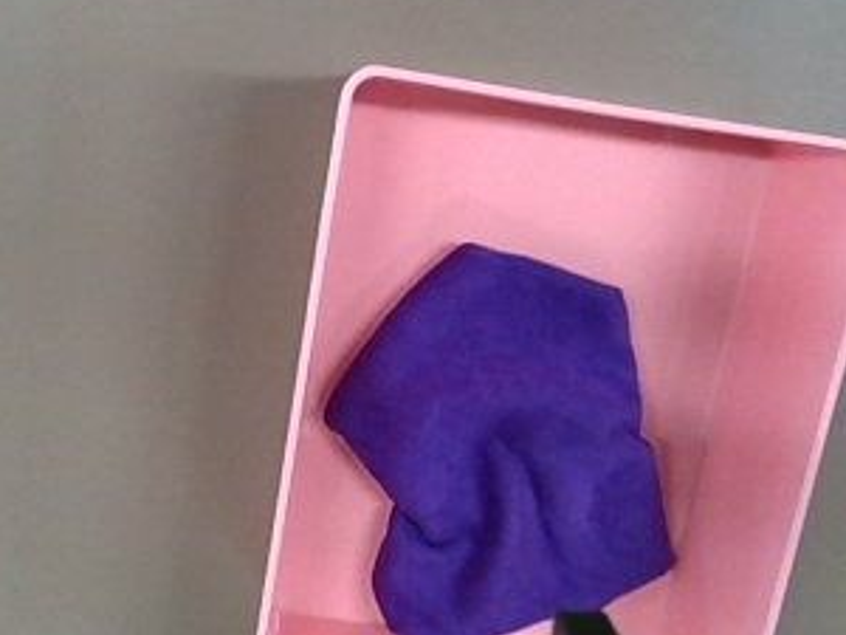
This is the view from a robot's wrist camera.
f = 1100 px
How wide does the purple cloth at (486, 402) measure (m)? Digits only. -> 0.145
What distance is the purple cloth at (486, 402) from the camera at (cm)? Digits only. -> 56.5
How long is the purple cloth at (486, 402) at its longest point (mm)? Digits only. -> 204
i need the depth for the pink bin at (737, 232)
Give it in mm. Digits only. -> 573
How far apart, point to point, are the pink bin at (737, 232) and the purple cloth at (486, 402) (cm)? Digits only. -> 16.0
